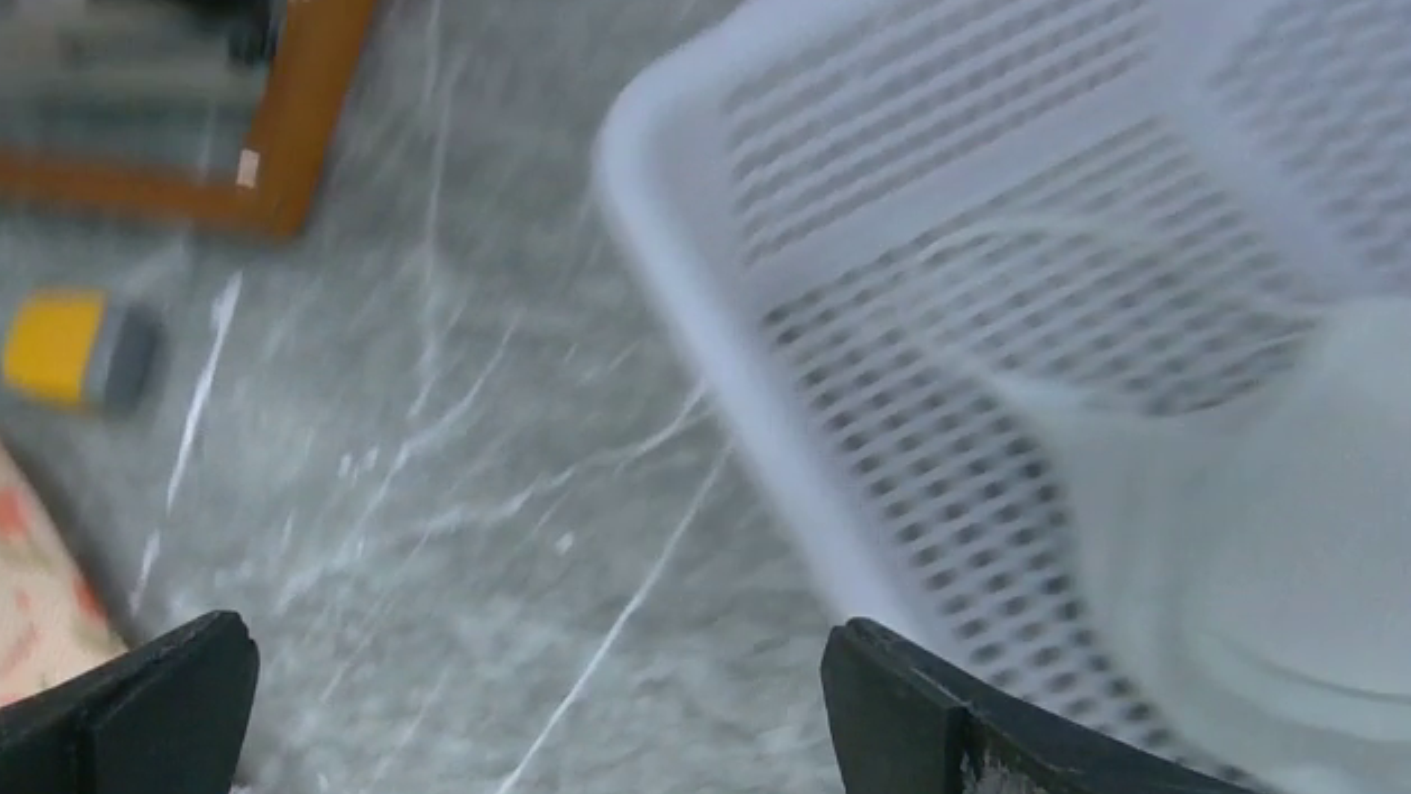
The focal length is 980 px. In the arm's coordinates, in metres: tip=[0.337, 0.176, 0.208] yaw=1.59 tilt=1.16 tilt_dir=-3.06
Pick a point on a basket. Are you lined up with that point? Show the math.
Basket: at (1252, 119)
Spot straight below the gripper: (640, 731)
Gap right in the picture ≈ 0.238 m
Gap up in the picture ≈ 0.225 m
Picture right, in the arm's axes = (cos(yaw), sin(yaw)) = (cos(1.59), sin(1.59)) = (-0.019, 1.000)
Picture up, in the arm's axes = (-sin(yaw), cos(yaw)) = (-1.000, -0.019)
Move = gap right × picture right + gap up × picture up = 0.238 × (-0.019, 1.000) + 0.225 × (-1.000, -0.019) = (-0.230, 0.234) m
New position = tip + move = (0.337, 0.176) + (-0.230, 0.234) = (0.107, 0.410) m
Length of the move = √((-0.230)² + 0.234²) = 0.328 m
Lined up (within 0.02 m)? 0.328 ≥ 0.02, so no
